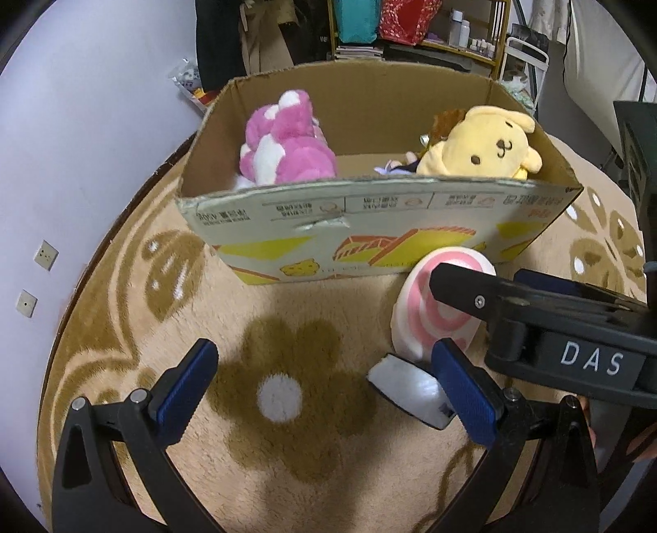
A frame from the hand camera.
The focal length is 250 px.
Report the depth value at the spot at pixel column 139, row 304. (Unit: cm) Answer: The spot at pixel column 139, row 304 sits about 20.6 cm away.
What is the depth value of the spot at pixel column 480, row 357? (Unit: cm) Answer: About 15.9 cm from the camera.
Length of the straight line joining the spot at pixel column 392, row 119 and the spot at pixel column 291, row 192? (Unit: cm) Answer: 17.6 cm or so.
